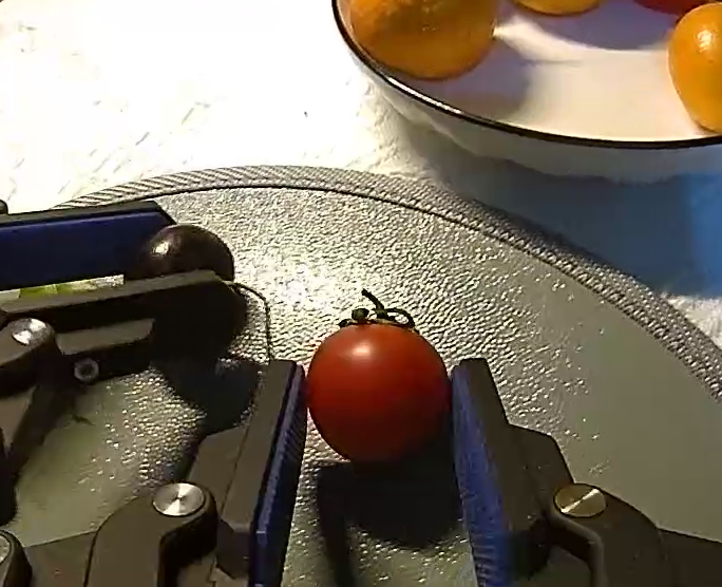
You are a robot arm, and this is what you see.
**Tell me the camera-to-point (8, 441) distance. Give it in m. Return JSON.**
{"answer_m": 0.089}

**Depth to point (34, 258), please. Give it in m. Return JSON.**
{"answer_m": 0.141}

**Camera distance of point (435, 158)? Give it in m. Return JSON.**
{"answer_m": 0.184}

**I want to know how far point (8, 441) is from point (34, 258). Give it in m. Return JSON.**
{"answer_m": 0.065}

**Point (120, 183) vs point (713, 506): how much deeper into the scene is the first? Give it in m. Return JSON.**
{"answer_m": 0.094}

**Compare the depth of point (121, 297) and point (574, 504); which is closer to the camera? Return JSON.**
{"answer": "point (574, 504)"}

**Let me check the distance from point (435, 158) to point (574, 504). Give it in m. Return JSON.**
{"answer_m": 0.124}

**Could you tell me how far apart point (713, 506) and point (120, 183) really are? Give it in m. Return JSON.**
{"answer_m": 0.194}

